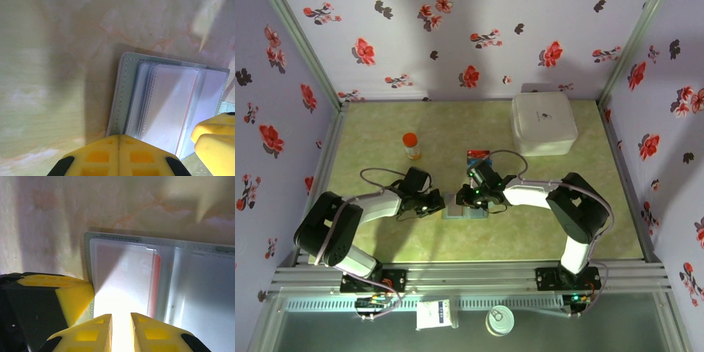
The lateral correction needed for the red-orange credit card at (157, 275) is to the right.
For the fingertips to be even with the red-orange credit card at (157, 275), the arm must advance 0.9 cm.
The up/down offset of the red-orange credit card at (157, 275) from the tool axis, in the end effector's frame, is 2.9 cm up.
